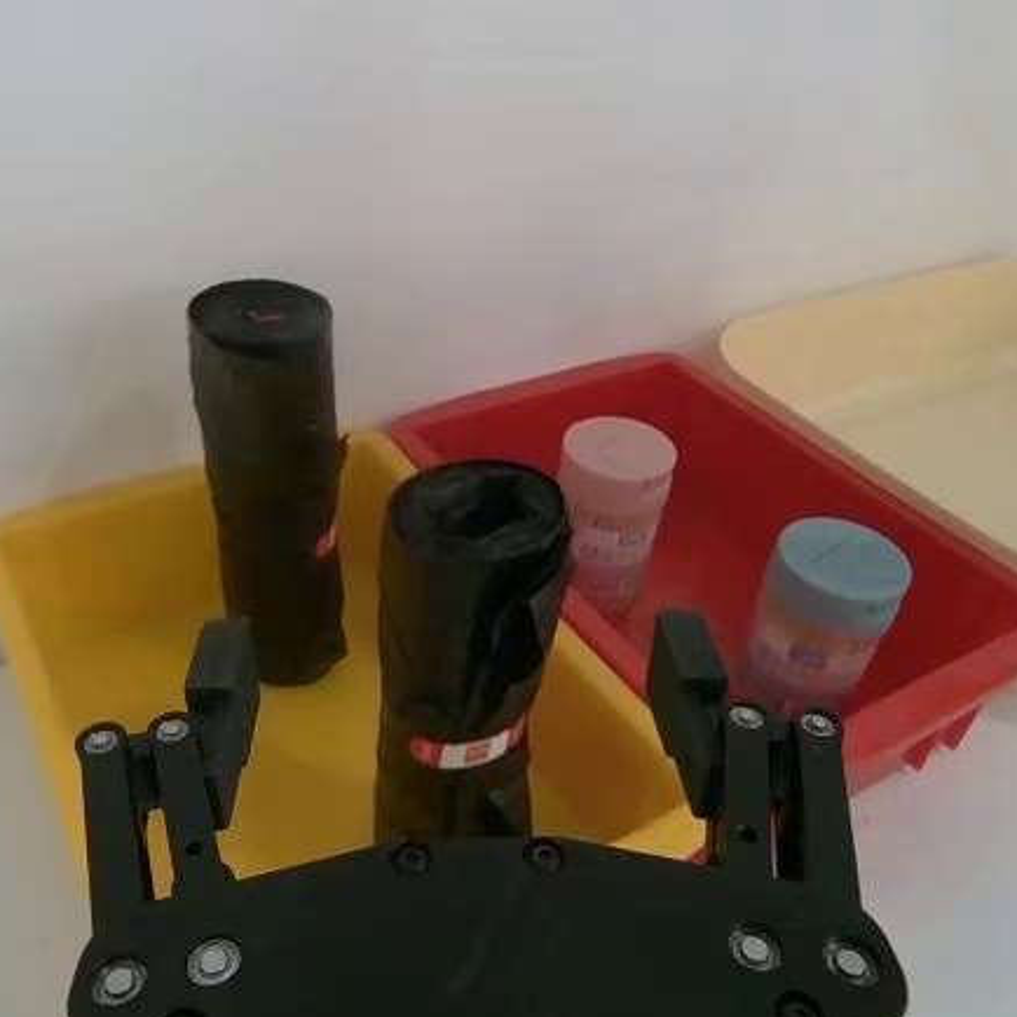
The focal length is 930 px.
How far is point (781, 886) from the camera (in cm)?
11.6
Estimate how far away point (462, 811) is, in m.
0.27
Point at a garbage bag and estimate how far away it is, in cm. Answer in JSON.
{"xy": [469, 645], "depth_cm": 23.1}
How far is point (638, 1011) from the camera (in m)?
0.10
